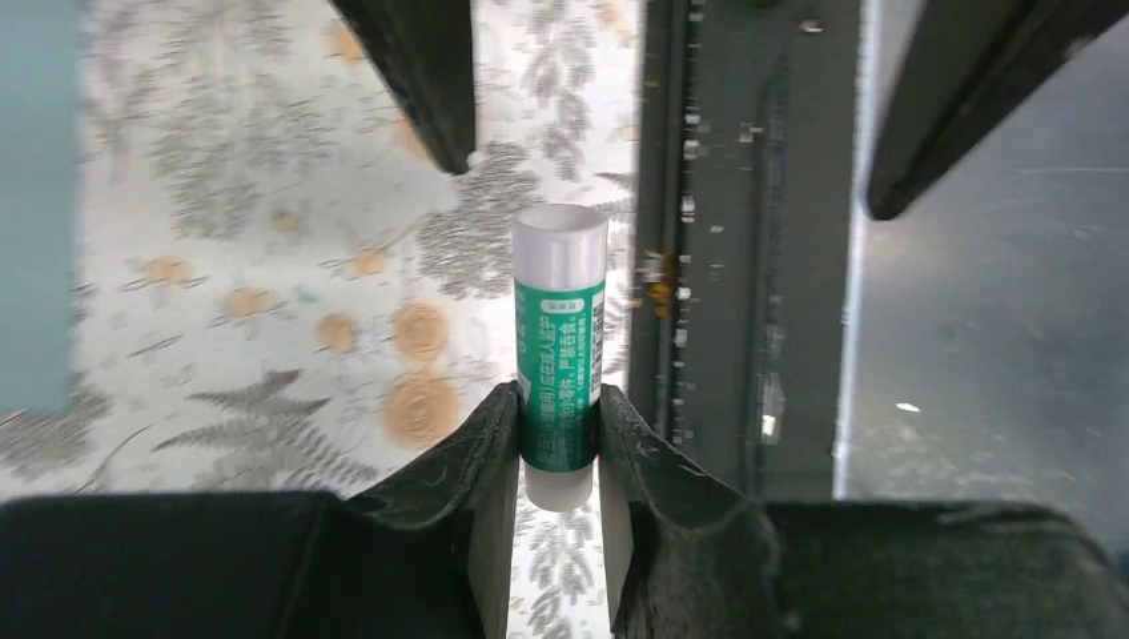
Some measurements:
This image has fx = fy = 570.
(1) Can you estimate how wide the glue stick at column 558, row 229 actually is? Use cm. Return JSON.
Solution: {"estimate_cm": 1.9}
